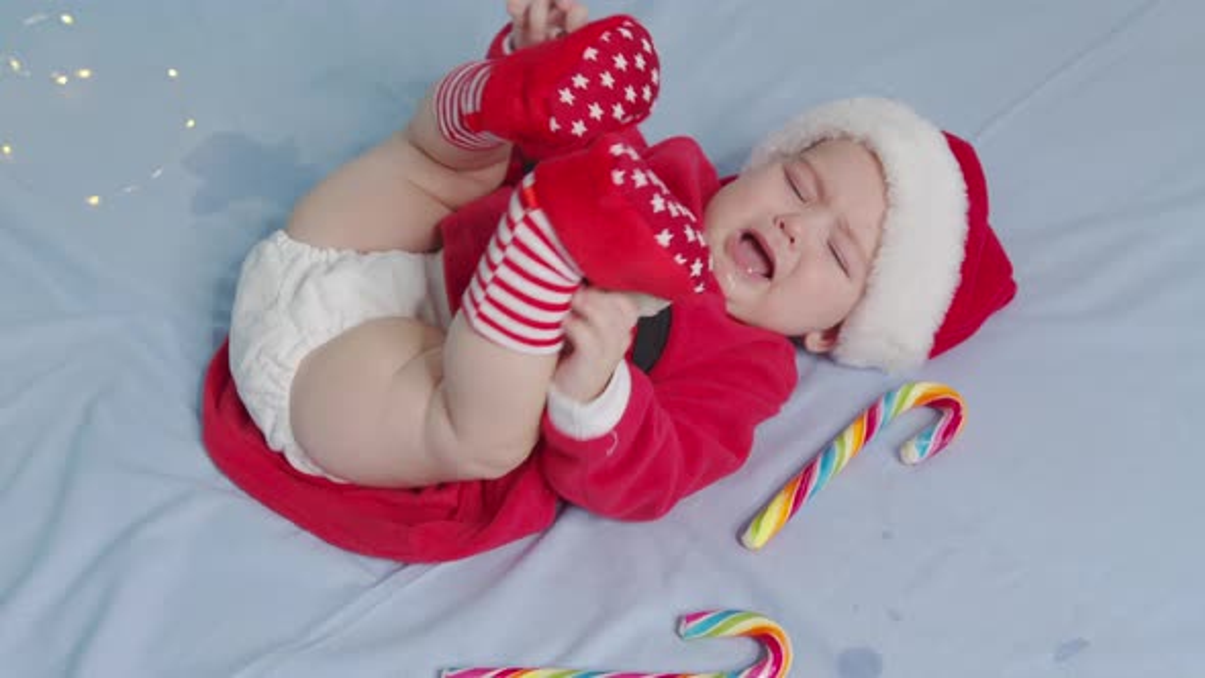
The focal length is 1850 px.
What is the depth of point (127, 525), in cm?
110.7
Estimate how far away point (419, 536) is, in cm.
109.4
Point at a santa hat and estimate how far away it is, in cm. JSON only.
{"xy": [916, 233], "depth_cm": 118.2}
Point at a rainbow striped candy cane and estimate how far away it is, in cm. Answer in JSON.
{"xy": [854, 448], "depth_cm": 117.2}
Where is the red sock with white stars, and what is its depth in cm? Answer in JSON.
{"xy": [583, 244], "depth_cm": 94.9}
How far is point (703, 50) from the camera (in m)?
1.484
